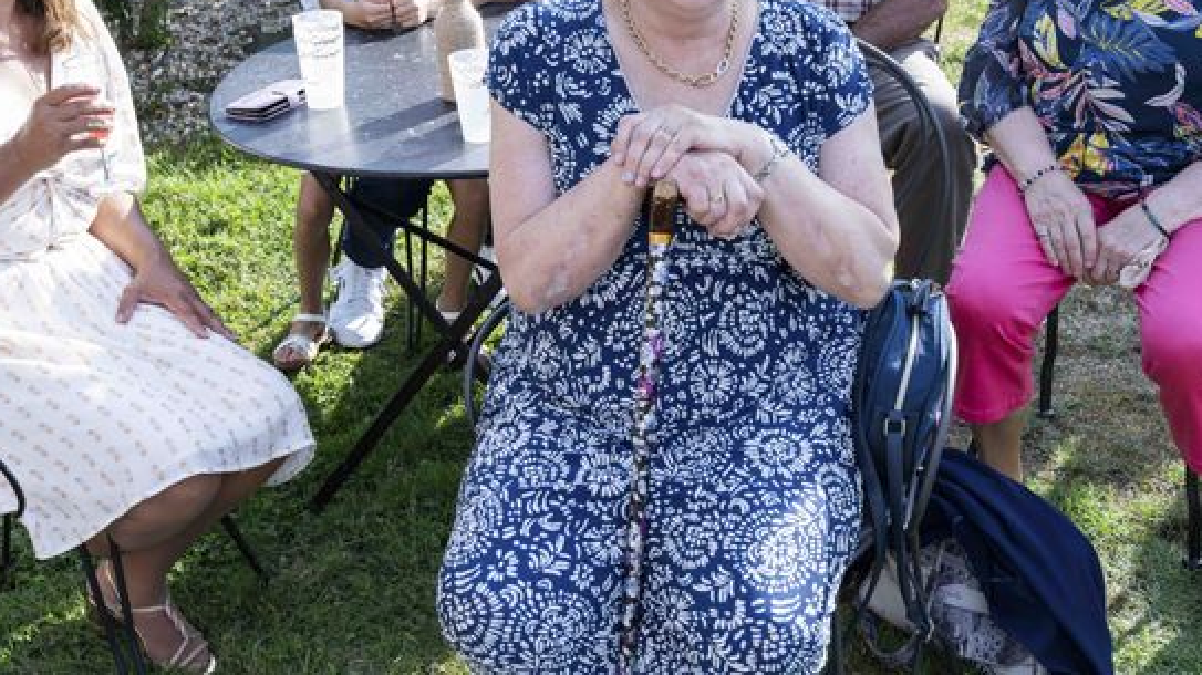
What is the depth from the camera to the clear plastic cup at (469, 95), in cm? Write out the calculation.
Edges: (468, 48), (471, 144)
Physical size parallel to the image plane ≈ 18.4 cm
Size in the image = sqrt((471 - 468)^2 + (144 - 48)^2) = 96 px
Focal length ≈ 1510 px
Distance = focal length * physical size / size in the image = 1510 * 18.4 / 96 = 289.4 cm
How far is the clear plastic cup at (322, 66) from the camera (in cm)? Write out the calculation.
Edges: (316, 9), (324, 111)
Physical size parallel to the image plane ≈ 20.7 cm
Size in the image = sqrt((324 - 316)^2 + (111 - 9)^2) = 102 px
Distance = focal length * physical size / size in the image = 1510 * 20.7 / 102 = 306.4 cm
